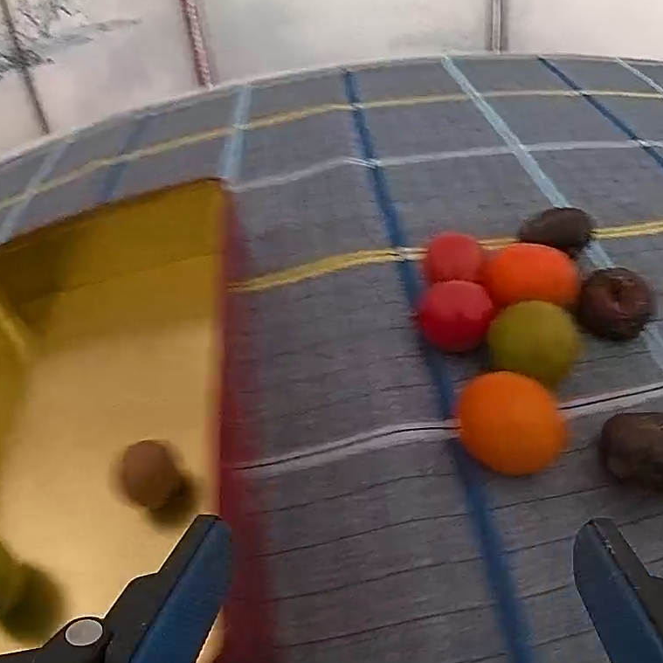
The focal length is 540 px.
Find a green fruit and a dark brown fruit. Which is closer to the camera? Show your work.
Green fruit: at (532, 337), depth ≈ 19.5 cm
Dark brown fruit: at (562, 227), depth ≈ 24.4 cm
Compare the depths: 19.5 < 24.4
Closer: green fruit
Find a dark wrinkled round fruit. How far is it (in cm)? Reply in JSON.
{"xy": [644, 448], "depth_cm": 16.4}
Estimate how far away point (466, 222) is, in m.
0.290
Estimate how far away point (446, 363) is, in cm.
22.5
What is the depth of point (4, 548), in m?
0.154
